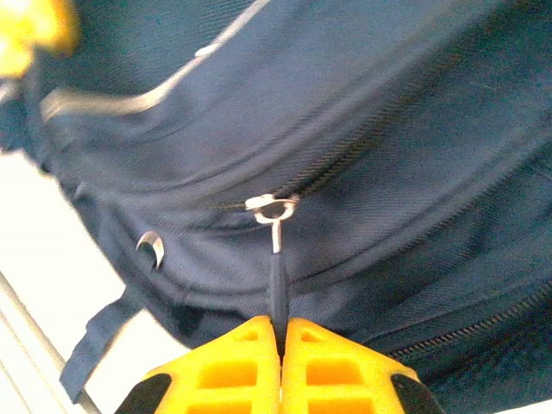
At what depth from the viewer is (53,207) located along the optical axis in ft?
0.97

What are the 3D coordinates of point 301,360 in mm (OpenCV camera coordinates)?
(5, 31, 69)

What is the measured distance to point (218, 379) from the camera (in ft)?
0.24

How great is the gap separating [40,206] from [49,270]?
6.0 centimetres

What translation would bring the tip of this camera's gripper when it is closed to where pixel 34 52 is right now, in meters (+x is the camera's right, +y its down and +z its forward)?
(-0.098, -0.099, 0.042)

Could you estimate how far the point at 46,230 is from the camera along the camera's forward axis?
0.30m

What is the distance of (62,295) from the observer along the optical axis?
0.28 m

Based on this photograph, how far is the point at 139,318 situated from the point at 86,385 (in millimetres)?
73

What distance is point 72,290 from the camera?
0.27m

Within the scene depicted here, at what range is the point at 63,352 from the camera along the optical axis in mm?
269

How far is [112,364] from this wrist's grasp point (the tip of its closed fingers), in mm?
209

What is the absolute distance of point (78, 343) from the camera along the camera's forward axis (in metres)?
0.26

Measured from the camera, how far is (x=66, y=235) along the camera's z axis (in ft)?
0.93

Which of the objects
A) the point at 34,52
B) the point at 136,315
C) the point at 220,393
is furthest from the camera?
the point at 136,315

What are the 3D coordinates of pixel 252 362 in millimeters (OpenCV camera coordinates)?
(-5, 31, 70)

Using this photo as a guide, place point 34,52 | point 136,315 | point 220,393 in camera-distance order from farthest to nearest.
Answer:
1. point 136,315
2. point 34,52
3. point 220,393

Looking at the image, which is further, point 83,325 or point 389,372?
point 83,325

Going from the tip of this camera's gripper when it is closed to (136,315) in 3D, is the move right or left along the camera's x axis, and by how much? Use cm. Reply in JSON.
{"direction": "left", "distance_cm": 10.1}

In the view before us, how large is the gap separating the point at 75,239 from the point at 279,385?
27.3 centimetres

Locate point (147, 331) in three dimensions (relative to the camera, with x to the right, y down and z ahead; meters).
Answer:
(-0.091, 0.085, 0.237)

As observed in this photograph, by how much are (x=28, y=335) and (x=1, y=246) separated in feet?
0.32

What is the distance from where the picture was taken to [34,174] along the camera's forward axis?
313 millimetres

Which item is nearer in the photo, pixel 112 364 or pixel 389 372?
pixel 389 372

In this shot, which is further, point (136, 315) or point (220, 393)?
point (136, 315)

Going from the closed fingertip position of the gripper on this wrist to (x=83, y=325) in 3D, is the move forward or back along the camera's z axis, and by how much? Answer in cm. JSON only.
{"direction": "forward", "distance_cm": 17.0}

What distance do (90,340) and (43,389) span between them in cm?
6.5

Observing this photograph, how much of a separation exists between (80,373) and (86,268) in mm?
79
